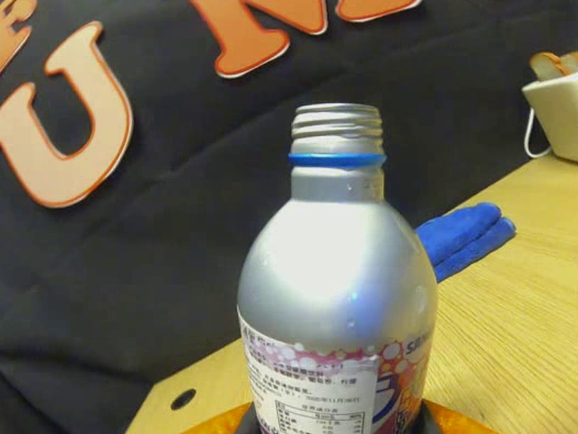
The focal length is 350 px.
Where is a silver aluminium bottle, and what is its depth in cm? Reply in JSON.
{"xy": [336, 292], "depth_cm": 8.2}
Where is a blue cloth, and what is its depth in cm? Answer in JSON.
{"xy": [468, 232], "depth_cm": 36.3}
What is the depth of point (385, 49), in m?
0.410
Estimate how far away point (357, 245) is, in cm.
8.6
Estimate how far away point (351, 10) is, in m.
0.369
